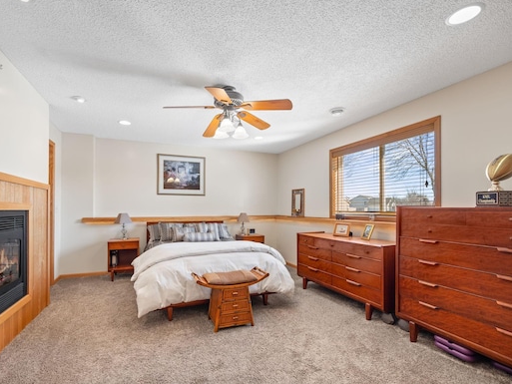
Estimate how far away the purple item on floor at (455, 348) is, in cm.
208.0
